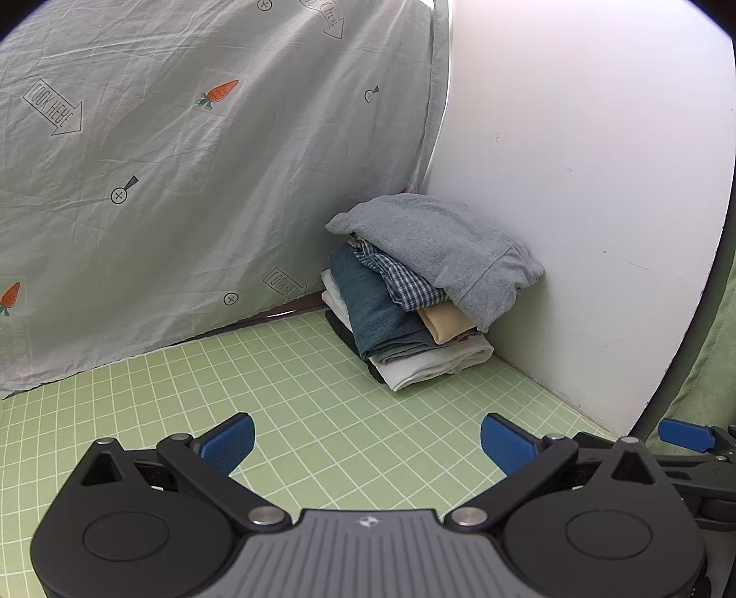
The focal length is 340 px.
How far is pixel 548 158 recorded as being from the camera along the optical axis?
50.4 centimetres

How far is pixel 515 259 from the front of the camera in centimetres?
50.4

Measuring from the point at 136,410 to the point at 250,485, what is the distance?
0.755 ft

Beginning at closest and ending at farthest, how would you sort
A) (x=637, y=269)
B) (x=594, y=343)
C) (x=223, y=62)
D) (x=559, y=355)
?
(x=223, y=62) → (x=637, y=269) → (x=594, y=343) → (x=559, y=355)

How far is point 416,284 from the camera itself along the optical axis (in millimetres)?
498

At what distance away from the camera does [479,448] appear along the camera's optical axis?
0.472 m

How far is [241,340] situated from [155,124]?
16.98 inches

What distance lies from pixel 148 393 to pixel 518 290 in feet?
2.294

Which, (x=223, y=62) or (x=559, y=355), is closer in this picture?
(x=223, y=62)

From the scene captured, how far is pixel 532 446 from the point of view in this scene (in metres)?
0.096

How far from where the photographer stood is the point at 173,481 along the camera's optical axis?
8.1 centimetres

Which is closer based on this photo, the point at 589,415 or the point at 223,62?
the point at 223,62

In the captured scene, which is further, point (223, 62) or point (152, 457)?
point (223, 62)

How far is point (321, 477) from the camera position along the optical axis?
40.0cm

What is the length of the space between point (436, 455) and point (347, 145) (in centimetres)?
55.5

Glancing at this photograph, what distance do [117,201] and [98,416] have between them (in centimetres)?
33.7

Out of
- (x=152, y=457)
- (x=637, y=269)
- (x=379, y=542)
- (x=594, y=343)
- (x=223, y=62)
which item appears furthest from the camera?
(x=594, y=343)

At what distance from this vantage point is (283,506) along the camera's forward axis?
13.96 inches

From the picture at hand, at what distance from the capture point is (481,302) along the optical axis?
1.530 feet

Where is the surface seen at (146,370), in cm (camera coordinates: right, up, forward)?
(-38.9, -6.1, 51.5)

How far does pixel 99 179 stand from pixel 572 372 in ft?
2.920

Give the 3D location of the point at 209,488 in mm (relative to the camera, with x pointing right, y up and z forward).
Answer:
(-36, -35, 67)

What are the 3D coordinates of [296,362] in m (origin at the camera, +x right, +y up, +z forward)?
(-0.127, -0.048, 0.603)
